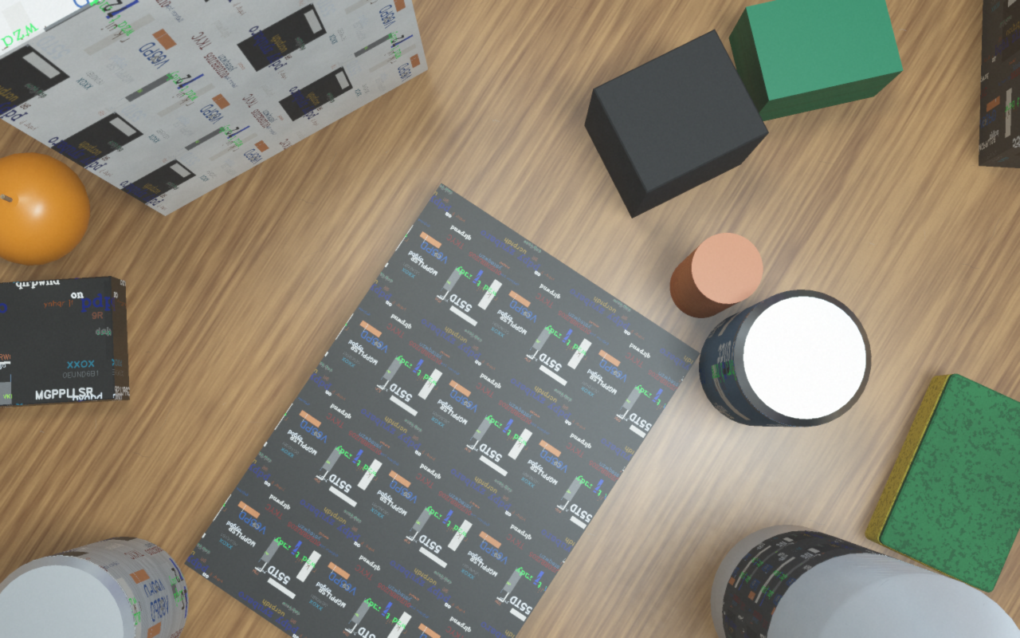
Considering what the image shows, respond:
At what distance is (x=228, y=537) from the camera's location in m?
0.679

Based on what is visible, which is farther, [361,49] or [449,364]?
[449,364]

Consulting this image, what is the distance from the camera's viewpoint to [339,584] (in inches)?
26.63

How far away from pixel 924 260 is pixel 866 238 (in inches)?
1.41

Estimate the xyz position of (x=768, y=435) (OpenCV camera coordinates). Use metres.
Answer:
(0.148, 0.067, 0.715)

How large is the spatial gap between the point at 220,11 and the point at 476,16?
0.253 m

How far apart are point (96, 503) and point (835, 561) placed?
0.412m

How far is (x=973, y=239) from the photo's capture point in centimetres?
72.4

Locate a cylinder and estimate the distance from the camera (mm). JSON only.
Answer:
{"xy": [716, 275], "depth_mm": 633}

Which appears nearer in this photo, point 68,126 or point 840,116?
point 68,126

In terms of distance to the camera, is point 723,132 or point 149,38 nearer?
point 149,38

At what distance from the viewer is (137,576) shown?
63.5 centimetres

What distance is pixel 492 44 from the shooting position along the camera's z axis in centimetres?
73.4

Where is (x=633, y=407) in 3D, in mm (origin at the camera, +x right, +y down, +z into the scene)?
(67, 48, 684)

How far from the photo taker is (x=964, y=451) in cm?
68.0

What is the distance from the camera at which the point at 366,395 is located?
2.247ft

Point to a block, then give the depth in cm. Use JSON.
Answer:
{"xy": [814, 53], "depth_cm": 67.8}

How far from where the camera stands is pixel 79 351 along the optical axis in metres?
0.692

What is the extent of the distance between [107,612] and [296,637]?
11.2cm
